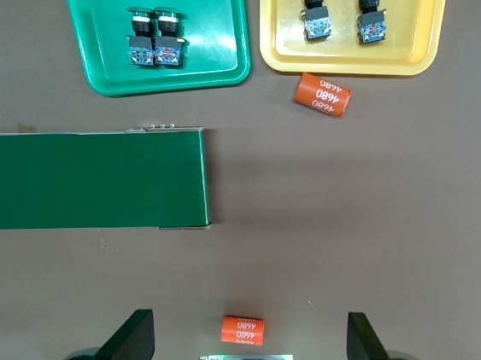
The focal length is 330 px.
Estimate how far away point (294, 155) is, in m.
0.57
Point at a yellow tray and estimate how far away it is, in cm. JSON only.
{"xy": [407, 51], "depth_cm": 51.3}
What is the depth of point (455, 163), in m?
0.57
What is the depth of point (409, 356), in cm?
70.2
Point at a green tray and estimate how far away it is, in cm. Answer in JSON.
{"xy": [217, 53], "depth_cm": 51.4}
